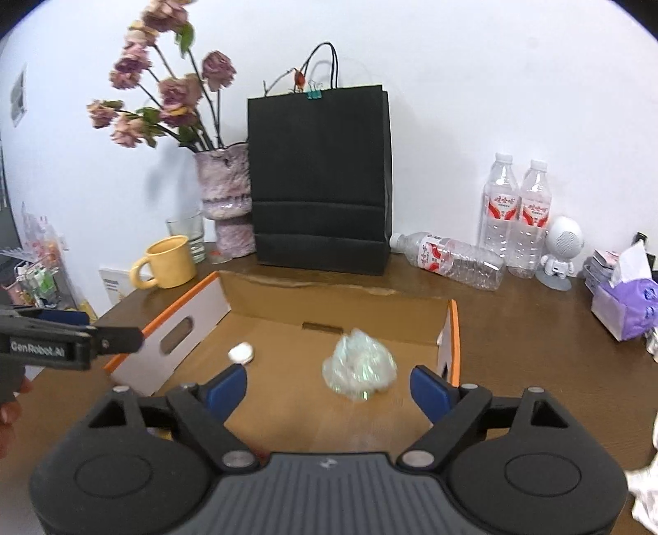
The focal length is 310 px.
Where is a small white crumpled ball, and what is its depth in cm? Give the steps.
Location: (241, 353)
Endpoints: (229, 360), (253, 348)
Apparent span = sqrt((253 - 229)^2 + (360 - 348)^2) = 27 px
Physical span: about 3.3 cm
Distance from the camera = focal length * physical span / apparent span = 310 * 3.3 / 27 = 37.9 cm
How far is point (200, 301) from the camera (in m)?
0.398
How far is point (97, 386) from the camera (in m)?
0.324
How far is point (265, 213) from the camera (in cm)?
55.4
